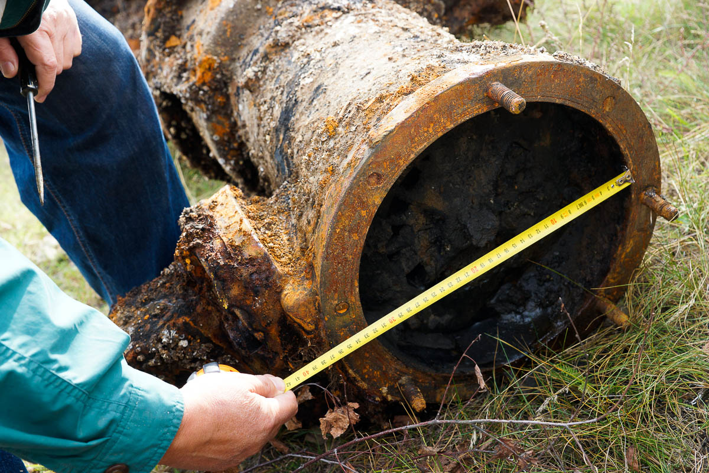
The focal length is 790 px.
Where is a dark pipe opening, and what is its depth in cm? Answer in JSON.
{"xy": [484, 217], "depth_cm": 76.0}
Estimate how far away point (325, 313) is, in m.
0.67
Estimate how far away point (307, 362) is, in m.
0.72
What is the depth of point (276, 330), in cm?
70.4
